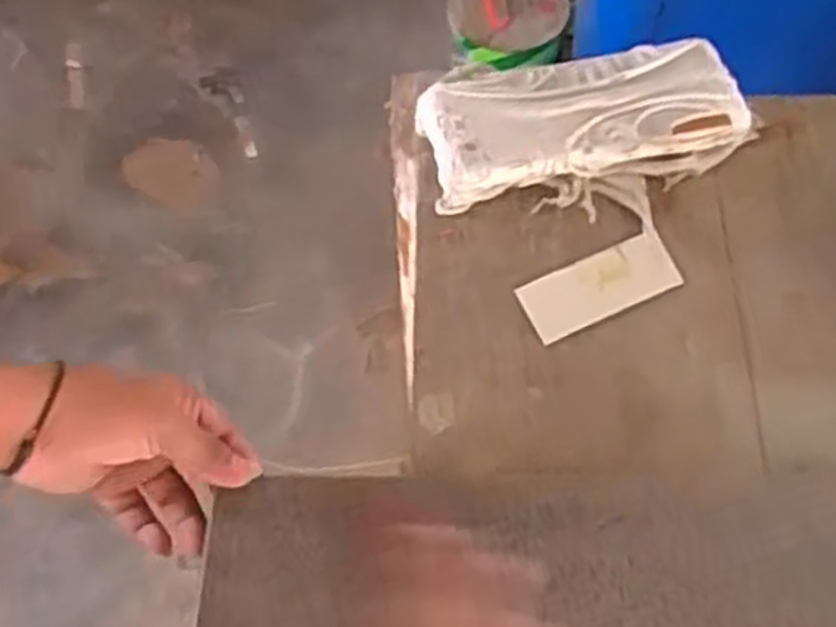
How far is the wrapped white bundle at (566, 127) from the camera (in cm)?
64.3
